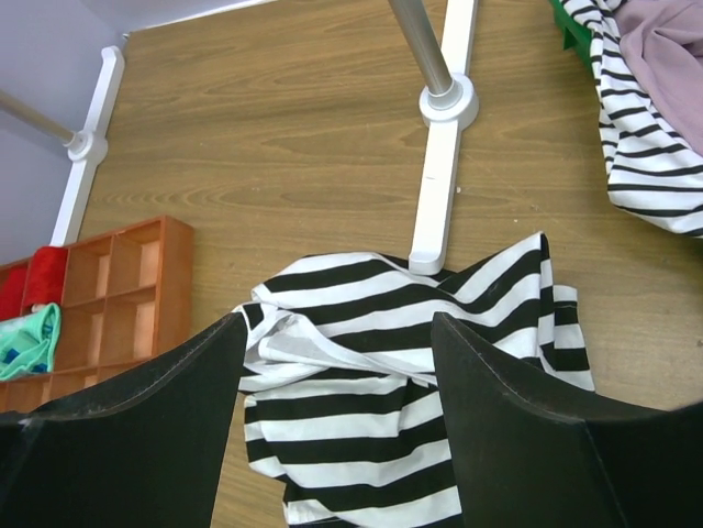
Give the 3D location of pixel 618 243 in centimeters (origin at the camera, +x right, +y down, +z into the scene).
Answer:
(22.5, -1.9, 36.4)

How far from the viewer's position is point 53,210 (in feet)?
2.331

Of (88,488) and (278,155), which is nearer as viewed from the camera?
(88,488)

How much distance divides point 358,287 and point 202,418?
309 millimetres

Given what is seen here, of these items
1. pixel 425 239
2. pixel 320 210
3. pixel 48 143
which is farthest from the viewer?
pixel 48 143

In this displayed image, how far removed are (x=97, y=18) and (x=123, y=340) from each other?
1.937ft

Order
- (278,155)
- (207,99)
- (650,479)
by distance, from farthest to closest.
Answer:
(207,99) > (278,155) > (650,479)

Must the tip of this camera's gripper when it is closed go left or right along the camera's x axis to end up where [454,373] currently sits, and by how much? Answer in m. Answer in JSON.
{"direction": "right", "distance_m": 0.033}

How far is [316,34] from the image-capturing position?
1.875ft

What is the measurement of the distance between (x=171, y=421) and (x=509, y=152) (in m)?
0.412

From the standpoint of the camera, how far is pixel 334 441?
1.203ft

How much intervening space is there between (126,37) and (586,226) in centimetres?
80.7

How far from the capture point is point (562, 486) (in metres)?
0.058

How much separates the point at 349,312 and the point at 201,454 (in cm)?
30.1

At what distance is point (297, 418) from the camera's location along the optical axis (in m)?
0.397

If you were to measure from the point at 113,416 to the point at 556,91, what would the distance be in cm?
46.8

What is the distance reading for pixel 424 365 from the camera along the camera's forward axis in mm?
321

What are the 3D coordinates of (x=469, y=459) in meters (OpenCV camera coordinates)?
(0.027, 0.045, 0.101)

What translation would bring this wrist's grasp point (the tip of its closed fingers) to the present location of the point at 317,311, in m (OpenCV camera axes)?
(-0.030, 0.025, 0.277)

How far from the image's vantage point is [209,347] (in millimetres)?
111

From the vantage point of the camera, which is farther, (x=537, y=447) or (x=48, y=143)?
(x=48, y=143)

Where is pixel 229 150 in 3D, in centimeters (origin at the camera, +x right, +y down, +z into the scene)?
(-16.9, -15.6, 57.8)

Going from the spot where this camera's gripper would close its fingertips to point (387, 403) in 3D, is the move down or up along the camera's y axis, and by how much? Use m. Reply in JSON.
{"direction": "down", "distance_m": 0.094}

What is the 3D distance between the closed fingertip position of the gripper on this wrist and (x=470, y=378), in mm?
60

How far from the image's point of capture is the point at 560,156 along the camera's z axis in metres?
0.403

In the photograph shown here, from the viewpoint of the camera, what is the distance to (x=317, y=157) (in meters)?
0.515

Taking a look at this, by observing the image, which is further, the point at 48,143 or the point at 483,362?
the point at 48,143
